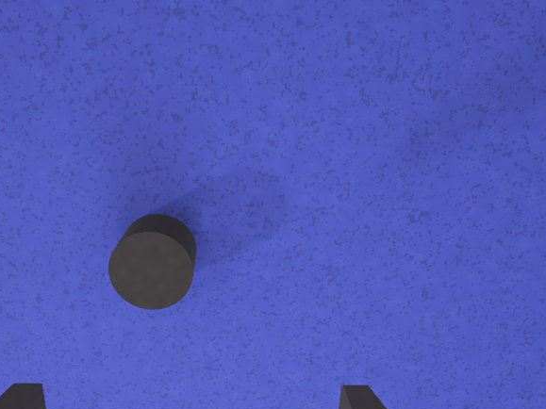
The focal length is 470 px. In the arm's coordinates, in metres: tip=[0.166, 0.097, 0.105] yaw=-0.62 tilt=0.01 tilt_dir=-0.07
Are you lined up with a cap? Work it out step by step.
Cap: at (154, 262)
Going straight down, the gripper lands at: (203, 292)
Offset right in the image: about -0.016 m
Offset up in the image: about 0.022 m
Image right, in the arm's axes = (cos(yaw), sin(yaw)) = (cos(-0.62), sin(-0.62)) = (0.814, -0.581)
Image up, in the arm's axes = (-sin(yaw), cos(yaw)) = (0.581, 0.814)
Move = offset right * image right + offset up * image up = -0.016 * (0.814, -0.581) + 0.022 * (0.581, 0.814) = (0.000, 0.027) m
Target = tip + move = (0.166, 0.097) + (0.000, 0.027) = (0.166, 0.124) m
Distance to move = sqrt(0.000^2 + 0.027^2) = 0.027 m
Lined up (within 0.02 m)? 0.027 >= 0.02, so no
